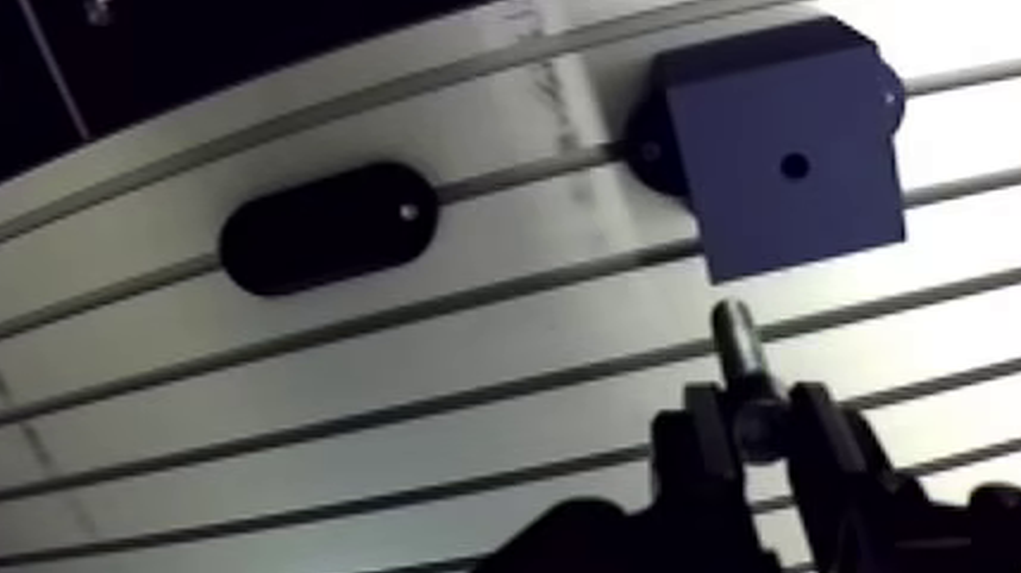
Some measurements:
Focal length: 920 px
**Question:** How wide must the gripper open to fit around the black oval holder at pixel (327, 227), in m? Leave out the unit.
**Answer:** 0.05

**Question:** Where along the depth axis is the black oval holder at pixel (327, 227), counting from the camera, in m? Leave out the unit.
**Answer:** 0.38

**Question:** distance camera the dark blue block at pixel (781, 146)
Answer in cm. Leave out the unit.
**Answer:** 30

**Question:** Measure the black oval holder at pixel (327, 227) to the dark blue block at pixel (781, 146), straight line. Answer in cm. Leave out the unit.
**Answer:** 19

